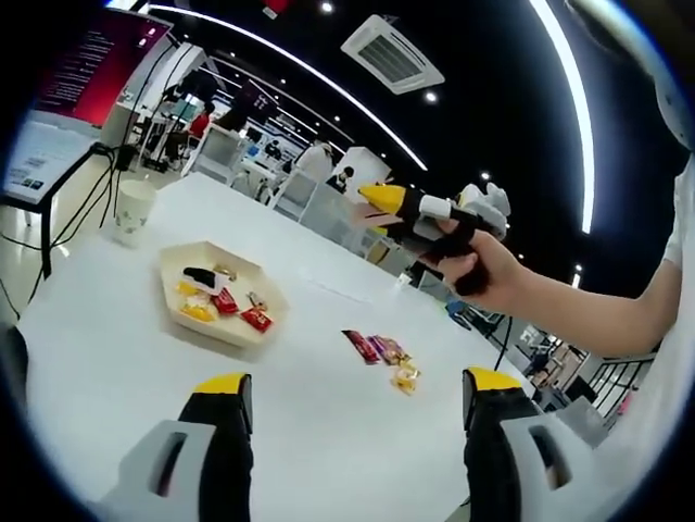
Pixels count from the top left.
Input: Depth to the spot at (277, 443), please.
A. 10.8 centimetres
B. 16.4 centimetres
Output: B.
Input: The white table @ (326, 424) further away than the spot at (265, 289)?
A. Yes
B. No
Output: B.
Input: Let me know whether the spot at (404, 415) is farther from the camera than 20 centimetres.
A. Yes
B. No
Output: A.
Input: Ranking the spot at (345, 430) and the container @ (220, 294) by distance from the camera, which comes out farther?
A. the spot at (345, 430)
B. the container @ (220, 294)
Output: B.
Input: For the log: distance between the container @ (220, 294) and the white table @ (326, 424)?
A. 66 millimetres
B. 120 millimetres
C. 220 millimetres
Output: C.
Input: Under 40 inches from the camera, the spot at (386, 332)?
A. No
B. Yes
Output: B.
